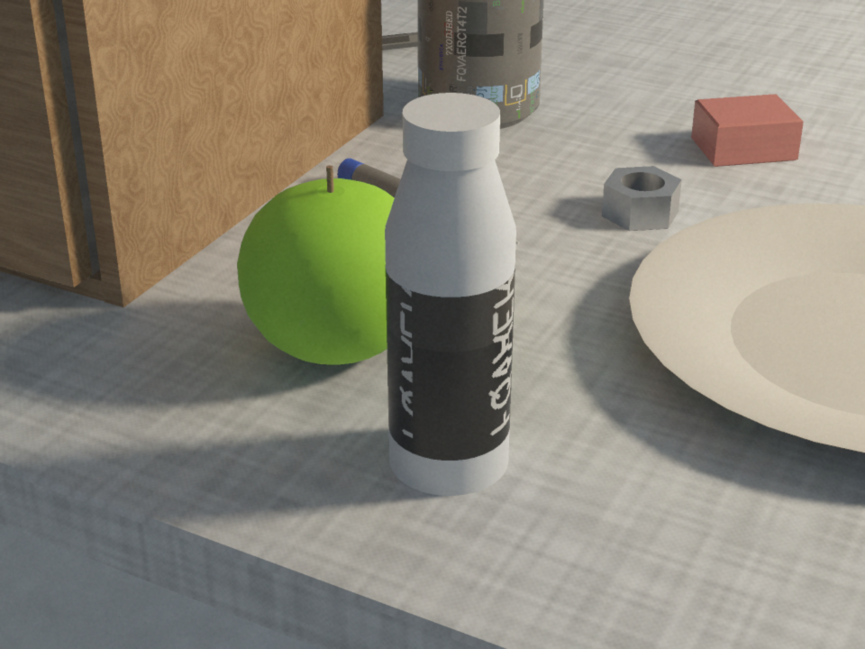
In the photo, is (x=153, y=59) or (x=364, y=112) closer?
(x=153, y=59)

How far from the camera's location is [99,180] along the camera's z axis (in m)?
0.565

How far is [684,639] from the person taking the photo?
0.427m

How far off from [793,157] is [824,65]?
141 mm

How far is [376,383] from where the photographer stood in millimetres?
545

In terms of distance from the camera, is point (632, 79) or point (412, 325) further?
point (632, 79)

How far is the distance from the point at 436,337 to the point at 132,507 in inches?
4.77

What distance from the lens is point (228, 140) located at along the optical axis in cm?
63.5

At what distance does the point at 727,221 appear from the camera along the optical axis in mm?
625

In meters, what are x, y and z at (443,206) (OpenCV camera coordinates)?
(0.003, -0.036, 0.434)

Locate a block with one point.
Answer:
(746, 130)

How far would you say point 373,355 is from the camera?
1.788 feet

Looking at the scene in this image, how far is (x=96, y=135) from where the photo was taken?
1.818 feet

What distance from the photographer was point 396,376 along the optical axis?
1.550 ft

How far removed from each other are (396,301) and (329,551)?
0.084 m

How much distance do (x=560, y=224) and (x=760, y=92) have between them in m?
0.203

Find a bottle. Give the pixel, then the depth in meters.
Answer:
(450,299), 0.446 meters

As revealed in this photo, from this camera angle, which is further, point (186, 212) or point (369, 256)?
point (186, 212)

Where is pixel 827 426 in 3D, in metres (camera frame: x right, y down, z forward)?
(0.139, 0.036, 0.498)
